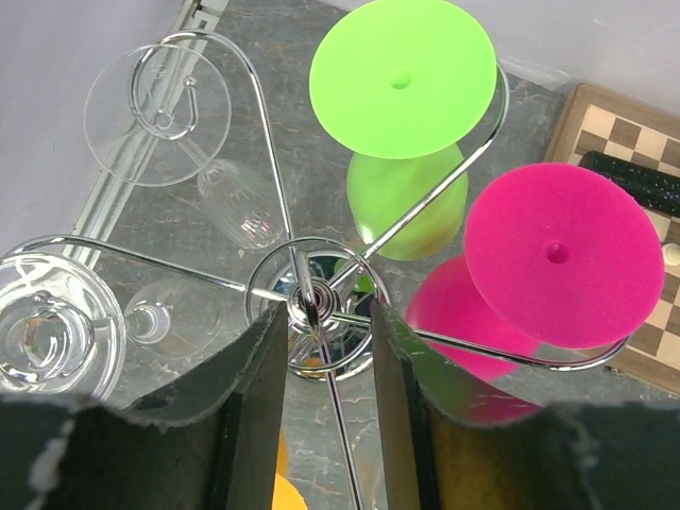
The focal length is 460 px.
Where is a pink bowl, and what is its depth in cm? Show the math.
Position in the image: (564, 257)
Edge pixels: (470, 212), (657, 297)
Size in the image = √((657 − 470)² + (297 − 212)²) = 205 px
Real size ≈ 7.4 cm
Distance from the camera = focal length × real size ÷ size in the image = 460 × 7.4 ÷ 205 = 16.6 cm
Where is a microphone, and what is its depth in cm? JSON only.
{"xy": [667, 193], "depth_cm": 46.9}
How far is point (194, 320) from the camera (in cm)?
50.9
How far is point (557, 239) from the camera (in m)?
0.181
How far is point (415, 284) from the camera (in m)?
0.514
